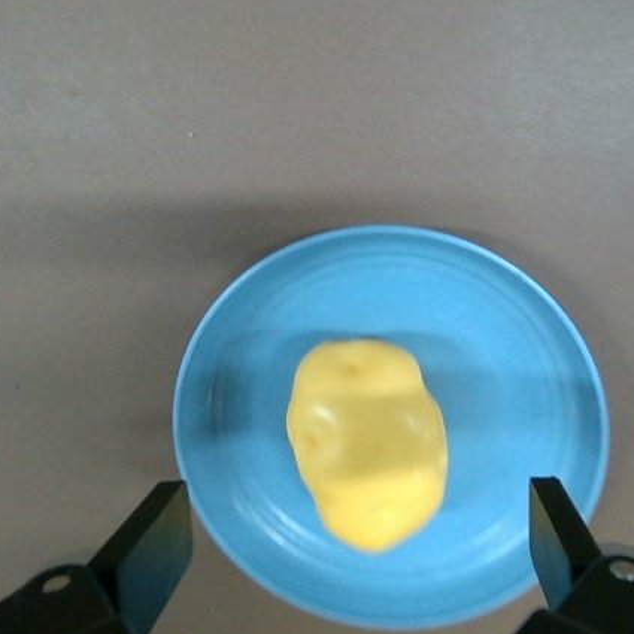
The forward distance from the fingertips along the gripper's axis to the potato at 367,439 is 2.3 in.
